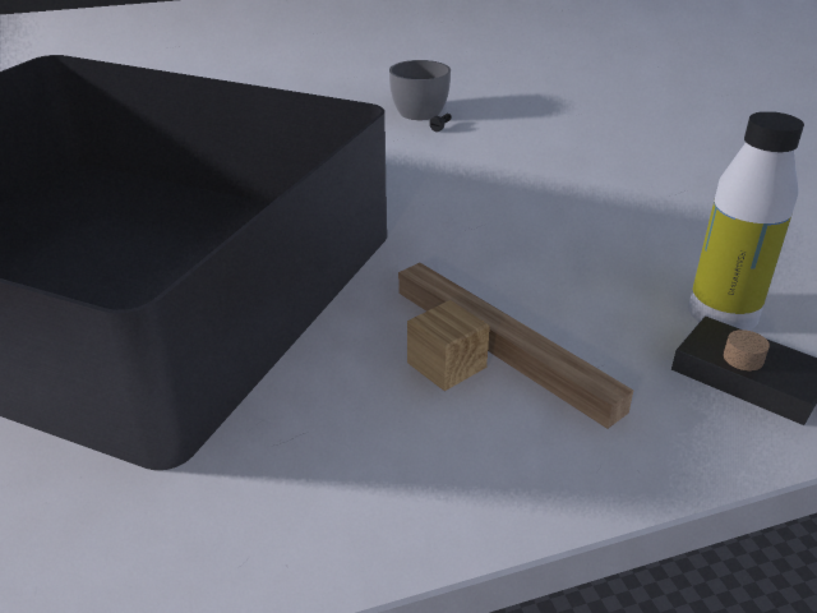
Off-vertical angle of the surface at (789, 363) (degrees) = 90
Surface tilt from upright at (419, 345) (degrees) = 0
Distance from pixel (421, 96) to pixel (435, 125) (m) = 0.034
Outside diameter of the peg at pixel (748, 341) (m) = 0.023
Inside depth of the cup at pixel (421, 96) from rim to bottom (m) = 0.042
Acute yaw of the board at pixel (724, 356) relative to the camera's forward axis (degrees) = 51
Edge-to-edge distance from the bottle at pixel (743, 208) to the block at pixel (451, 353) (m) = 0.154
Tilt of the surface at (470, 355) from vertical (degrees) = 0
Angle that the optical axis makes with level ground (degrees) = 35
